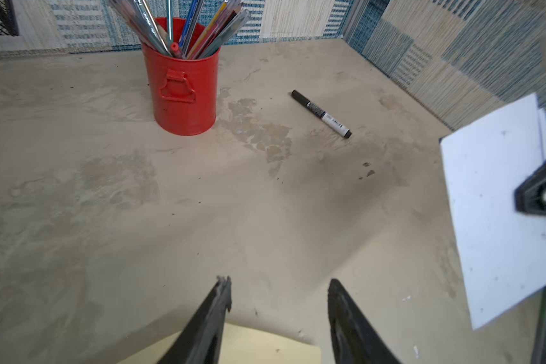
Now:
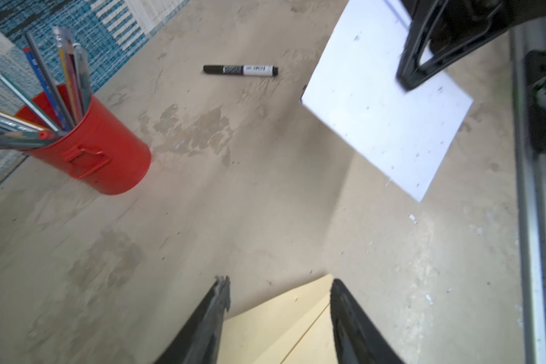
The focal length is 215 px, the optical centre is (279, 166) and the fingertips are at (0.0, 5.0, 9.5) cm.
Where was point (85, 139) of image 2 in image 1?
[190, 73]
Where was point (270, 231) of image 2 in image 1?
[279, 262]
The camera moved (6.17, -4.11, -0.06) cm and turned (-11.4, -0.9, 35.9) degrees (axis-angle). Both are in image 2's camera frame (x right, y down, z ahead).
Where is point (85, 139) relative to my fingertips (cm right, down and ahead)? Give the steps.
In image 1: (190, 73)
Lens distortion: small, but non-square pixels can throw off triangulation
Estimated depth ≈ 23.5 cm
Right of the camera ≈ -21.2 cm
Down from the camera ≈ -2.7 cm
Offset = (right, down, depth) − fingertips = (-21.2, -2.7, 23.5) − (0.0, 5.0, 9.5) = (-21.2, -7.7, 14.0) cm
Between the fingers? no
